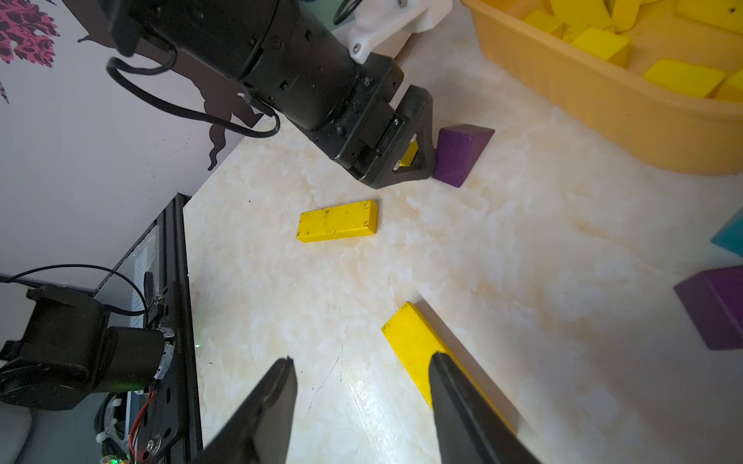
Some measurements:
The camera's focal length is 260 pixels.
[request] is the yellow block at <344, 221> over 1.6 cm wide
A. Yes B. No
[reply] A
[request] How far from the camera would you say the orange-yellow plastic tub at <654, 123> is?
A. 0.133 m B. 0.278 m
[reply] A
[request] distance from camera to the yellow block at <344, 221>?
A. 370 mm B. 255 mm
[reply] B
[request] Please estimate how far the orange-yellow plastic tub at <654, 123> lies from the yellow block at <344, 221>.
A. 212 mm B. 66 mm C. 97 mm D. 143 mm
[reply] A
